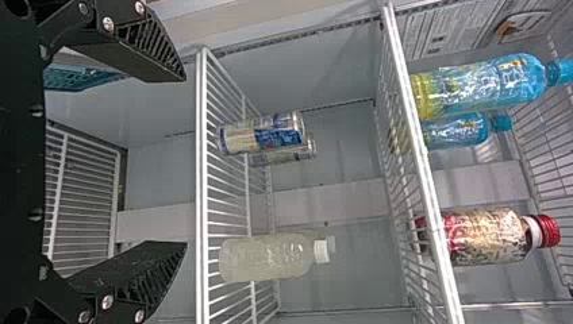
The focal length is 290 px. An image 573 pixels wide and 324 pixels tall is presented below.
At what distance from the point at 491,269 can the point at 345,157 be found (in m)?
0.385

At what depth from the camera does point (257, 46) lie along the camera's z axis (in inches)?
19.09

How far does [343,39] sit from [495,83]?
0.234 m

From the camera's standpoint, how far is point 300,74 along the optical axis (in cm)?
57.8

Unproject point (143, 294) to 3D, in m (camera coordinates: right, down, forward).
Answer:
(-0.066, 0.060, 0.131)

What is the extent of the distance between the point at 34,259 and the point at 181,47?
1.508ft

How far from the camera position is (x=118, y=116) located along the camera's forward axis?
0.686 m

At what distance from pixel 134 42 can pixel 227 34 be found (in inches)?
13.78

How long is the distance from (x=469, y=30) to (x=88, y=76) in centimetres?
67.2

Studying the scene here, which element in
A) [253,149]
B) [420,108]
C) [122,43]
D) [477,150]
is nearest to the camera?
[122,43]

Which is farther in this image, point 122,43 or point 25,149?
point 122,43

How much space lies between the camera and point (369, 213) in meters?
0.660

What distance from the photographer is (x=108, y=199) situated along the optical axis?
2.671 ft

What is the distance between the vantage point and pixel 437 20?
1.517 feet

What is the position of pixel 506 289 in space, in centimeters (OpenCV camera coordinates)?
(43.6, 26.2, 58.9)

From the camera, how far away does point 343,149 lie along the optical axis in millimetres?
727

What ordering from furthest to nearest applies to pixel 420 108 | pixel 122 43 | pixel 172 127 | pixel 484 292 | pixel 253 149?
pixel 172 127, pixel 484 292, pixel 253 149, pixel 420 108, pixel 122 43

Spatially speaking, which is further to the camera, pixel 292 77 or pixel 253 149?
pixel 292 77

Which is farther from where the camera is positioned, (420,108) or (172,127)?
(172,127)

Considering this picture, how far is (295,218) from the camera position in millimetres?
696

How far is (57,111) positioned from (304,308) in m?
0.705

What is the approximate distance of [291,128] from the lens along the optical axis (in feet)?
1.429

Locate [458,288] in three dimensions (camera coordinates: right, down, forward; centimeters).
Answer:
(35.1, 26.8, 60.9)
